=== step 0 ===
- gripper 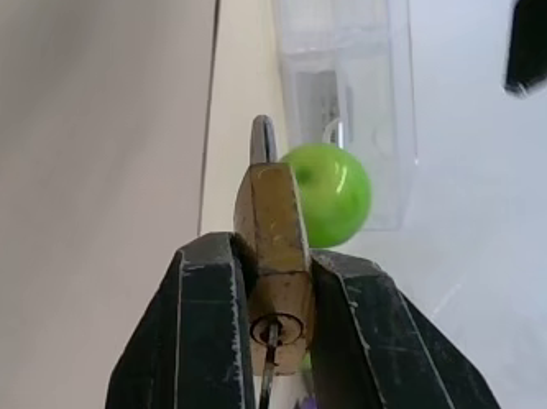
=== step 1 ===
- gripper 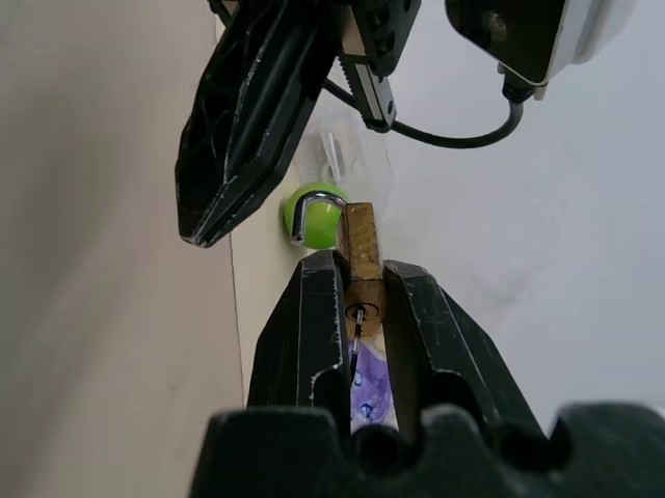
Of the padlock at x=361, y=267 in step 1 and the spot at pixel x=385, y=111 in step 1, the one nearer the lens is the padlock at x=361, y=267 in step 1.
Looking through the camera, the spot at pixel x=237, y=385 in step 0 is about 63 mm away.
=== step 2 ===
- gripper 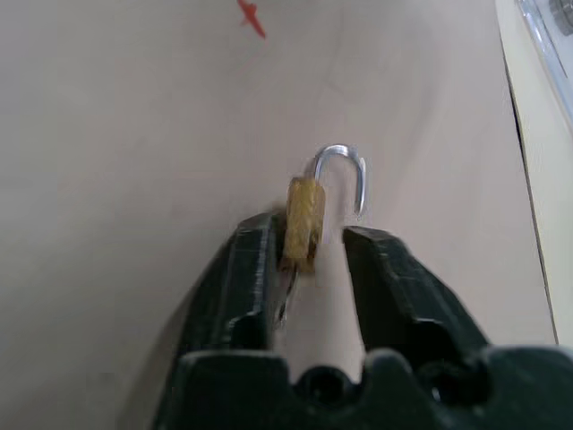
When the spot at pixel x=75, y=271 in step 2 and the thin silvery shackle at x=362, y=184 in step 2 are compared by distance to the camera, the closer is the spot at pixel x=75, y=271 in step 2.
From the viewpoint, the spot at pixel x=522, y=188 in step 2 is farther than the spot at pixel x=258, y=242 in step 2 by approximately 132 mm.
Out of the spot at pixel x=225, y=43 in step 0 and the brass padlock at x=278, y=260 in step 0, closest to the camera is the brass padlock at x=278, y=260 in step 0.
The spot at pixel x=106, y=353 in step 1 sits 205 mm from the camera.
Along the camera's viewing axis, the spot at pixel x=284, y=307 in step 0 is 90 mm out.
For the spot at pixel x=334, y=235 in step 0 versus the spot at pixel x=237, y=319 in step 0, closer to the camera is the spot at pixel x=237, y=319 in step 0.
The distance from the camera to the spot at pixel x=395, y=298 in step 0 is 80 mm.
